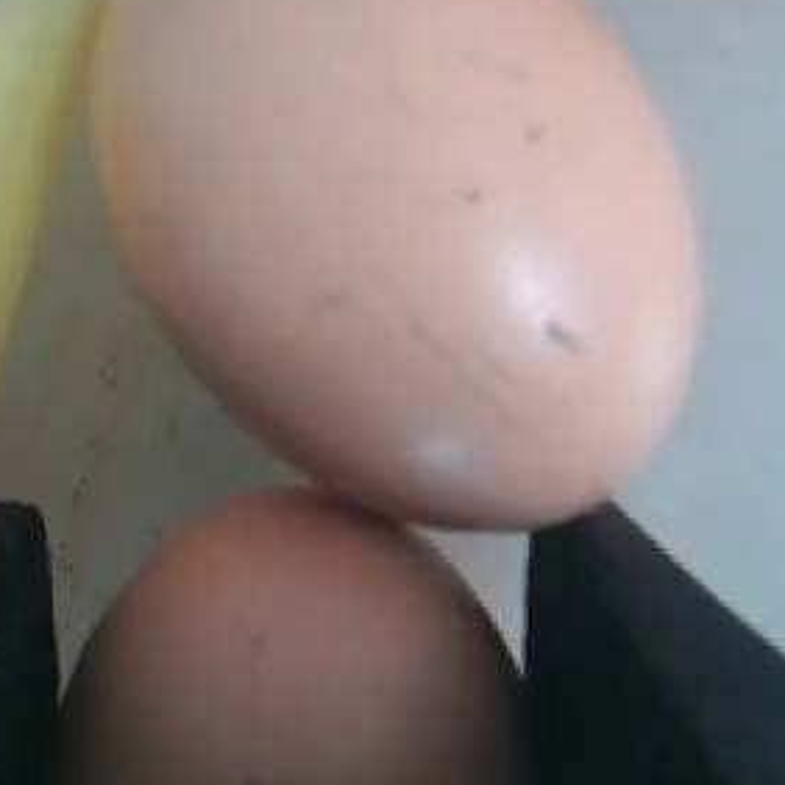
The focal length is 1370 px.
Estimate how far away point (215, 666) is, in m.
0.094
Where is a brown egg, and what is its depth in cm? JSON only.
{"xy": [293, 730], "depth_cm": 9.1}
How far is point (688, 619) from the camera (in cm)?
9.3
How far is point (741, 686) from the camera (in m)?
0.084
